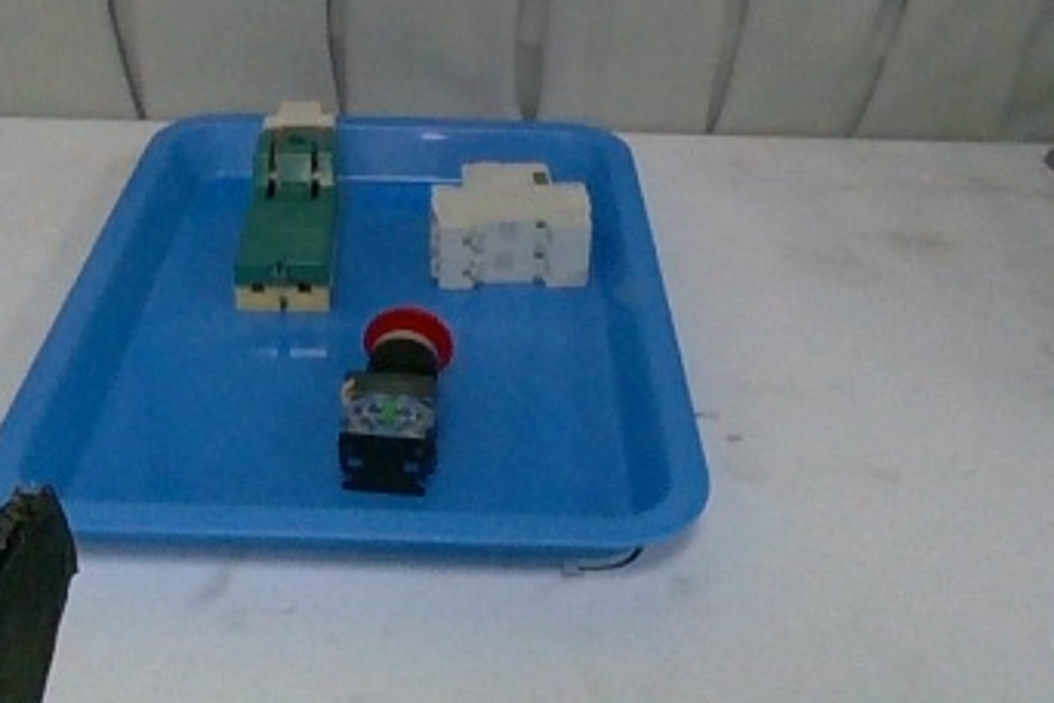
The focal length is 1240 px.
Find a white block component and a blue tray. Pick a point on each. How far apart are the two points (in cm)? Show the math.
White block component: pixel (510, 226), depth: about 58.6 cm
Blue tray: pixel (180, 414), depth: about 51.2 cm
Gap in the image plane: about 16.2 cm
Depth gap = 58.6 - 51.2 = 7.4 cm
Distance = sqrt(gap in the image plane^2 + depth gap^2) = sqrt(16.2^2 + 7.4^2) = 17.8 cm
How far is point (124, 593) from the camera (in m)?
0.429
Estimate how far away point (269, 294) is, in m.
0.574
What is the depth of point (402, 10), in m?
0.697
